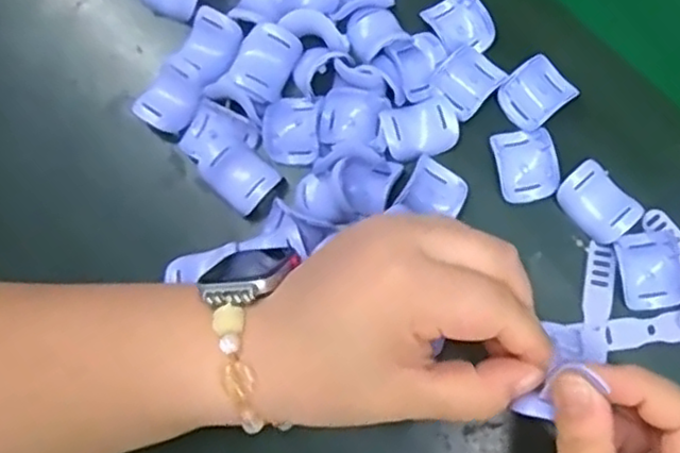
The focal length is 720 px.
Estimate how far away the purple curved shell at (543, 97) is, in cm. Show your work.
Edges: (506, 116), (559, 71)
Physical size ~ 3.8 cm
Apparent size = sqrt((559 - 506)**2 + (116 - 71)**2) = 70 px
Distance from the camera = focal length * physical size / apparent size = 720 * 3.8 / 70 = 39.1 cm
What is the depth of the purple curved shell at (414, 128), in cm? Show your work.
Edges: (383, 140), (458, 118)
Physical size ~ 4.1 cm
Apparent size = sqrt((458 - 383)**2 + (140 - 118)**2) = 78 px
Distance from the camera = focal length * physical size / apparent size = 720 * 4.1 / 78 = 37.8 cm
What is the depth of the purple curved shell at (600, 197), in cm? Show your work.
Edges: (568, 175), (627, 232)
Physical size ~ 4.2 cm
Apparent size = sqrt((627 - 568)**2 + (232 - 175)**2) = 82 px
Distance from the camera = focal length * physical size / apparent size = 720 * 4.2 / 82 = 36.9 cm
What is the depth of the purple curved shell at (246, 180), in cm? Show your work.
Edges: (217, 156), (264, 198)
Physical size ~ 3.3 cm
Apparent size = sqrt((264 - 217)**2 + (198 - 156)**2) = 63 px
Distance from the camera = focal length * physical size / apparent size = 720 * 3.3 / 63 = 37.7 cm
